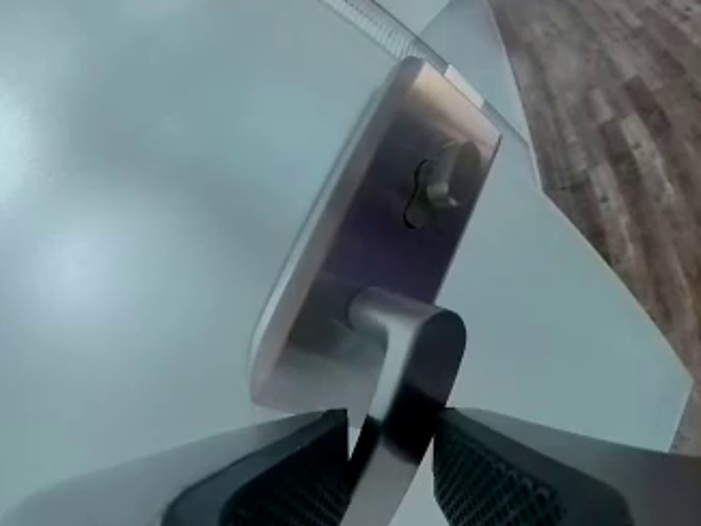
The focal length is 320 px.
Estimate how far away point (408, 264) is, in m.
0.132
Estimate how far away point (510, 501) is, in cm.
6.0
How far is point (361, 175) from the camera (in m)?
0.126
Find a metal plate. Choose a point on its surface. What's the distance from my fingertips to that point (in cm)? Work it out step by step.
Where the fingertips would meet: pixel (403, 402), depth ≈ 11.0 cm
Metal plate: pixel (356, 244), depth ≈ 12.5 cm
Forward = object depth - fingertip depth = 12.5 - 11.0 = 1.5 cm
Right of the fingertips ≈ -1.7 cm
Down from the fingertips ≈ -5.7 cm
Total distance = sqrt(forward^2 + right^2 + down^2) = sqrt(1.5^2 + (-1.7)^2 + (-5.7)^2) = 6.1 cm
